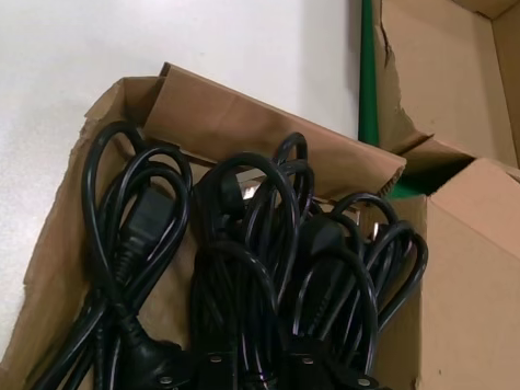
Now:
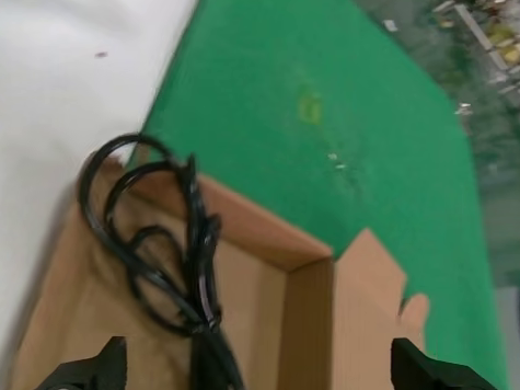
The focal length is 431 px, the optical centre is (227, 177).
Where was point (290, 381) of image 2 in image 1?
[517, 84]
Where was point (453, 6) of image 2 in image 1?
out of view
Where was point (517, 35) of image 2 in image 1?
out of view
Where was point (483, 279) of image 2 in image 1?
out of view
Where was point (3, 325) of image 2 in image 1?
[334, 34]
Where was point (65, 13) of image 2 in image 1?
out of view
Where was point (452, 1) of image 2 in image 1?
out of view
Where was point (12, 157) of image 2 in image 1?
out of view
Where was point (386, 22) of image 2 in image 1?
out of view
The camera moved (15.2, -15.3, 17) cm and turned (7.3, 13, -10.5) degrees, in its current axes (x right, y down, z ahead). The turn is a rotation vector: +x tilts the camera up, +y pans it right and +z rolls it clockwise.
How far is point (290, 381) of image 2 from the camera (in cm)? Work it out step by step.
In image 1: (517, 84)
Lens distortion: small
Without the rotation = (517, 84) rotated by (-7.3, -13, 10.5) degrees = (395, 186)
Parallax in y = 186 - 381 = -195 px
Pixels from centre = 186 - 177 = 9 px
Depth = (focal length * move down - pixels from centre * move ahead) / parallax = (431 * (-15.3) - 9 * 17) / (-195) = (-6594.3 - 153) / (-195) = -6747.3 / (-195) = 34.6 cm
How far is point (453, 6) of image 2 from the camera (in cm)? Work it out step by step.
In image 1: out of view, so can't triangulate
Depth by eye ≈ 396.9 cm
